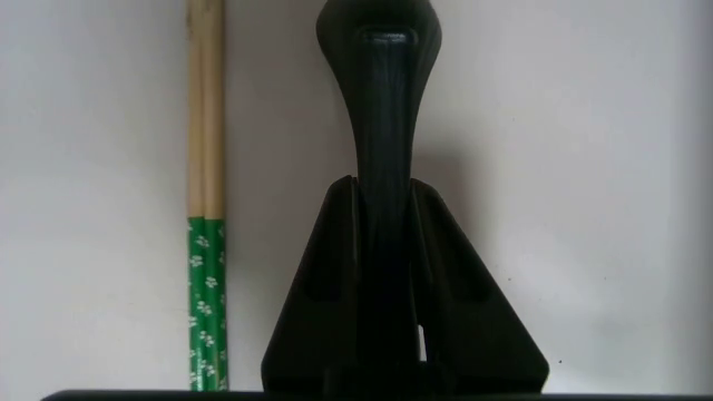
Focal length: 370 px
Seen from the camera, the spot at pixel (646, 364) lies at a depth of 14 cm.
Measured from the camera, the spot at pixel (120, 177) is 14 cm away.
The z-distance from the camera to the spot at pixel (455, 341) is 7 cm.
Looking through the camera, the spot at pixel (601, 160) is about 14 cm away.
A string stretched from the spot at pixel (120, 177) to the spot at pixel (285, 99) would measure 7 cm.
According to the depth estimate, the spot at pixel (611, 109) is 14 cm from the camera.
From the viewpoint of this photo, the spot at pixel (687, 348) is 13 cm away.
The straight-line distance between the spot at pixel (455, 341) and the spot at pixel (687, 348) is 13 cm.
